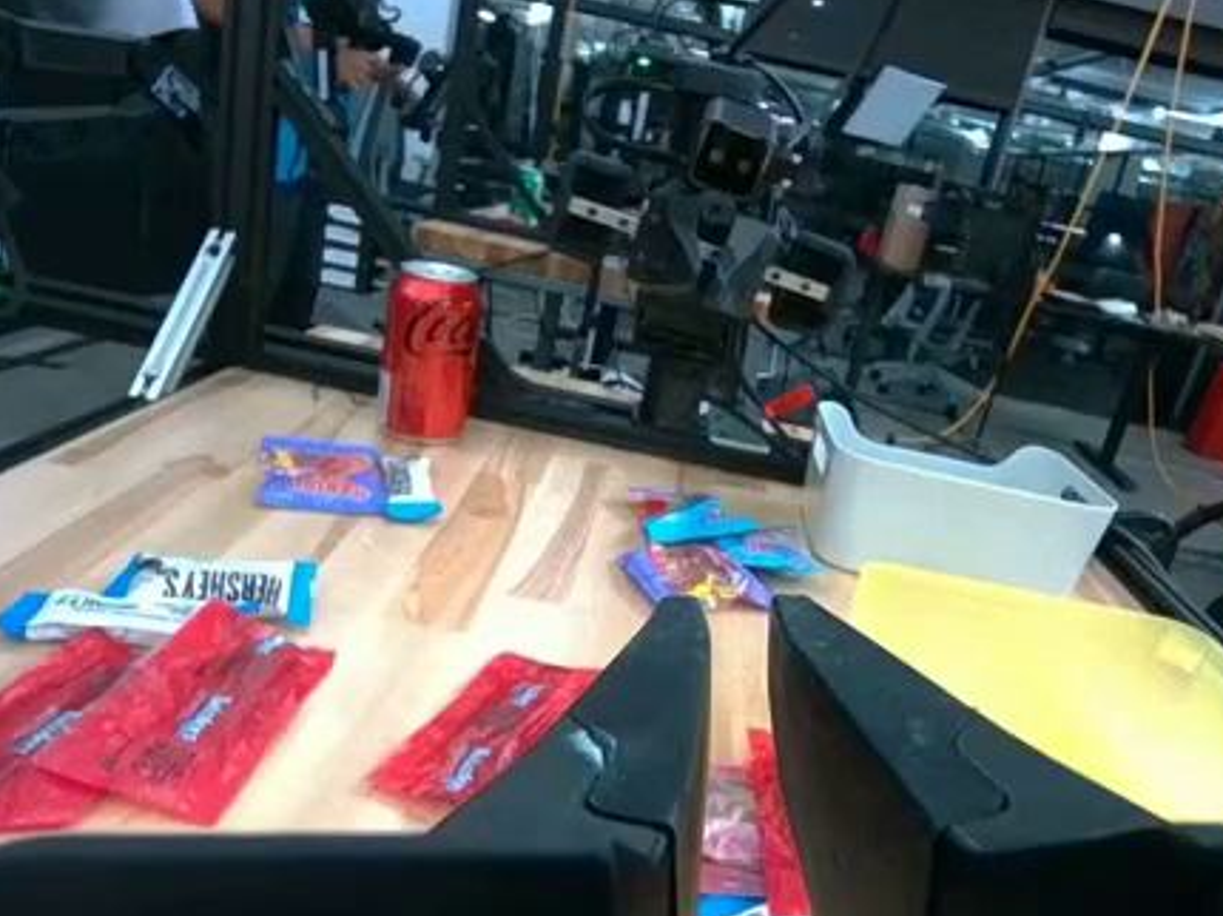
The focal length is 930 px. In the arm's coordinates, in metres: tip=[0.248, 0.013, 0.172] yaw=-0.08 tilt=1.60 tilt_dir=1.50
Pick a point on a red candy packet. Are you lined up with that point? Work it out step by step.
Red candy packet: at (519, 695)
Spot straight below the gripper: below the image
Gap right in the image ≈ -0.042 m
Gap up in the image ≈ 0.250 m
Image right, in the arm's axes = (cos(yaw), sin(yaw)) = (cos(-0.08), sin(-0.08)) = (0.997, -0.080)
Image up, in the arm's axes = (-sin(yaw), cos(yaw)) = (0.080, 0.997)
Move = gap right × image right + gap up × image up = -0.042 × (0.997, -0.080) + 0.250 × (0.080, 0.997) = (-0.022, 0.253) m
Target = tip + move = (0.248, 0.013) + (-0.022, 0.253) = (0.226, 0.266) m
Distance to move = √((-0.022)² + 0.253²) = 0.254 m
Lined up (within 0.02 m)? 0.254 ≥ 0.02, so no
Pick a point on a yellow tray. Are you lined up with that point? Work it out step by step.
Yellow tray: at (1102, 681)
Spot straight below the gripper: below the image
Gap right in the image ≈ 0.244 m
Gap up in the image ≈ 0.322 m
Image right, in the arm's axes = (cos(yaw), sin(yaw)) = (cos(-0.08), sin(-0.08)) = (0.997, -0.080)
Image up, in the arm's axes = (-sin(yaw), cos(yaw)) = (0.080, 0.997)
Move = gap right × image right + gap up × image up = 0.244 × (0.997, -0.080) + 0.322 × (0.080, 0.997) = (0.269, 0.302) m
Target = tip + move = (0.248, 0.013) + (0.269, 0.302) = (0.517, 0.315) m
Distance to move = √(0.269² + 0.302²) = 0.404 m
Lined up (within 0.02 m)? 0.404 ≥ 0.02, so no
